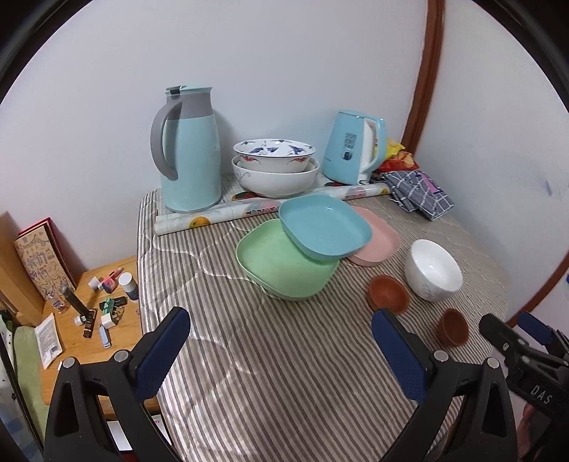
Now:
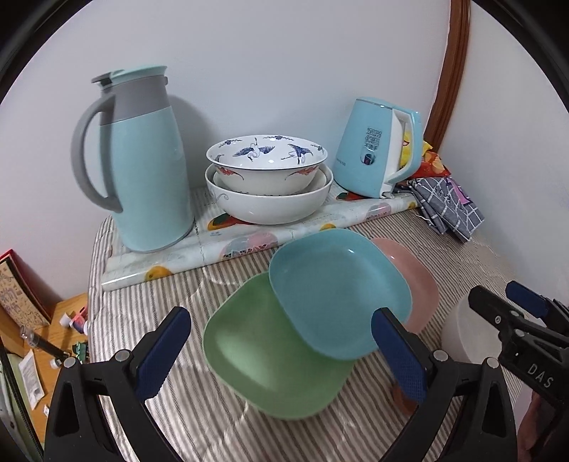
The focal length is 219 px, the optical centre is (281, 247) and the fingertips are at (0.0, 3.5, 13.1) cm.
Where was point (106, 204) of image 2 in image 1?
[168, 172]
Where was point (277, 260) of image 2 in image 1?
[284, 208]
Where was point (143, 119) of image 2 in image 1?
[197, 120]
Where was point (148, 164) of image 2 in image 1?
[200, 149]
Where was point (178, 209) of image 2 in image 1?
[213, 185]
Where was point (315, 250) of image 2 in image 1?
[307, 206]
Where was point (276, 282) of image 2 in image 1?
[285, 219]
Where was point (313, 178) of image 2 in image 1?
[305, 166]
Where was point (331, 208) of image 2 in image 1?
[319, 189]
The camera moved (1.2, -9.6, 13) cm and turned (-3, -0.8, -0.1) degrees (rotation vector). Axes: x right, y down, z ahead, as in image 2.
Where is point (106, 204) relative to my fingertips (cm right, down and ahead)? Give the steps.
Same point in image 1: (168, 172)
Lens distortion: too large to triangulate
Depth ≈ 19.1 cm
Right of the camera ≈ -20.4 cm
Down from the camera ≈ -5.0 cm
Offset = (right, down, depth) − fingertips = (-20.4, -5.0, 19.1) − (0.0, 3.5, 13.1) = (-20.4, -8.5, 6.0) cm
Is that point where the fingertips would close? no
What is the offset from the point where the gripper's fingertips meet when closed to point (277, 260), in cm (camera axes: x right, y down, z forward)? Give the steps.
Same point in image 1: (284, 208)
Lens distortion: small
With the camera's turn undone = (284, 208) rotated by (3, 0.8, 0.1) degrees = (287, 196)
Parallax in y = 196 − 260 = -64 px
Pixels from centre = 196 − 247 = -51 px
Depth = (focal length × move down − pixels from centre × move ahead) ÷ parallax = (219 × (-9.6) − (-51) × 13) ÷ (-64) = (-2102.4 − (-663)) ÷ (-64) = -1439.4 ÷ (-64) = 22.5 cm
Right of the camera = (x − centre x) × depth ÷ focal length = (277 − 281) × 22.5 ÷ 219 = -0.4 cm
Down from the camera = (y − centre y) × depth ÷ focal length = (260 − 247) × 22.5 ÷ 219 = 1.3 cm
Offset = (right, down, depth) − fingertips = (-0.4, 1.3, 22.5) − (0.0, 3.5, 13.1) = (-0.4, -2.2, 9.4) cm
Is that point where the fingertips would close? no
